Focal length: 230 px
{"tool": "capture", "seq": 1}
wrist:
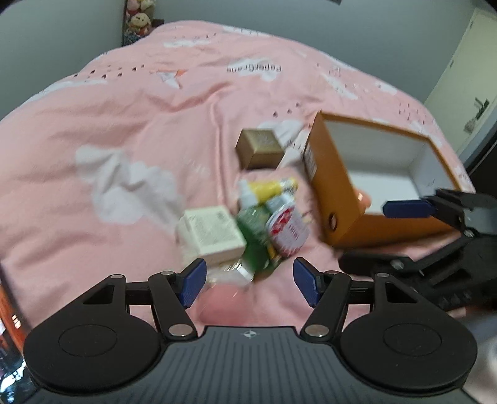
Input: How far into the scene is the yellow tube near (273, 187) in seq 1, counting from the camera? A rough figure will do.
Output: About 0.33 meters.
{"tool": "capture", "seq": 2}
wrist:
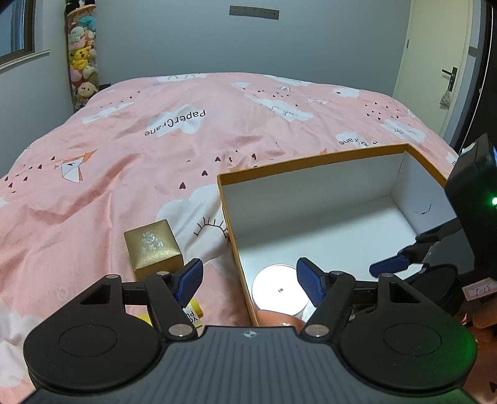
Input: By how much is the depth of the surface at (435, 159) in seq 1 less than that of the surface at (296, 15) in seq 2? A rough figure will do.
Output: 1.10 meters.
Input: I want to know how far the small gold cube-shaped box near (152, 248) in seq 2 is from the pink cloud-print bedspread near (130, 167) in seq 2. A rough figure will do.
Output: About 0.21 meters.
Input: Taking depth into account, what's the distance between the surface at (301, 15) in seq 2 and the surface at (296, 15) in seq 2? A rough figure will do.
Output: About 0.05 meters.
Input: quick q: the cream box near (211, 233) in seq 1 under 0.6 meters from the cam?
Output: Yes.
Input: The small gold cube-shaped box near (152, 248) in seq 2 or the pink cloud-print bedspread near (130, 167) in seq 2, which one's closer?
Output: The small gold cube-shaped box.
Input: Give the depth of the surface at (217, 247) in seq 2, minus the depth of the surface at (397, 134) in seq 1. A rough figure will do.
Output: -0.09 meters.
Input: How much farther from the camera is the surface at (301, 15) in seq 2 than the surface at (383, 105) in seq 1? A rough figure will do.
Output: 0.60 meters.
